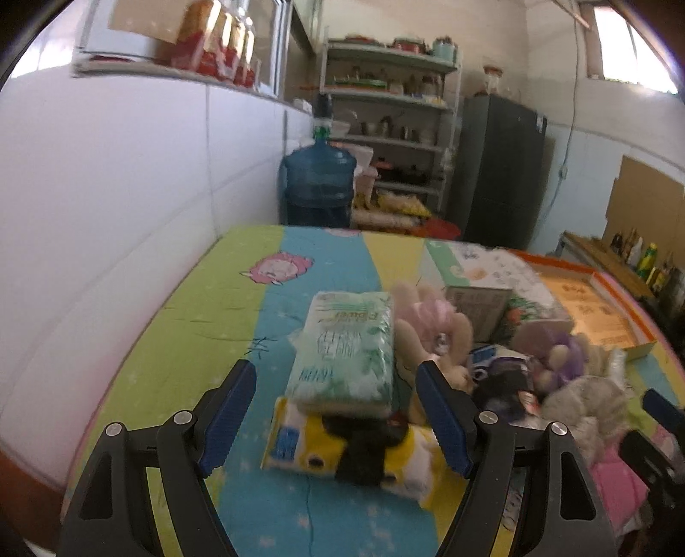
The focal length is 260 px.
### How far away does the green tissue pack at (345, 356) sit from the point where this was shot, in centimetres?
Approximately 13.6 centimetres.

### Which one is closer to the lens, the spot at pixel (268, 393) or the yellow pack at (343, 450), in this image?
That would be the yellow pack at (343, 450).

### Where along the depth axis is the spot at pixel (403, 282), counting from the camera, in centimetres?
19.1 centimetres, roughly.

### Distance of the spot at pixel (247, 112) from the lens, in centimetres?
Maybe 46.1 centimetres.

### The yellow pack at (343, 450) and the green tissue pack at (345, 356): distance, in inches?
That's roughly 2.1 inches.

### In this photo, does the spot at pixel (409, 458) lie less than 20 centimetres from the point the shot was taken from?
yep

